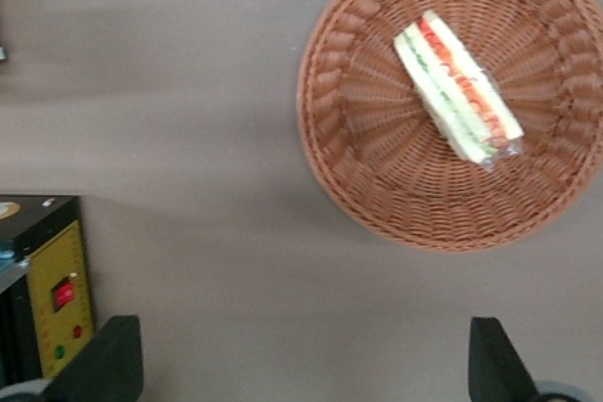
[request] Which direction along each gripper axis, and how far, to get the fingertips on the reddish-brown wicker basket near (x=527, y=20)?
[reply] right 18.2 centimeters; up 11.0 centimeters; forward 38.9 centimeters
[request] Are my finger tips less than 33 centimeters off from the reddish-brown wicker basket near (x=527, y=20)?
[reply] no
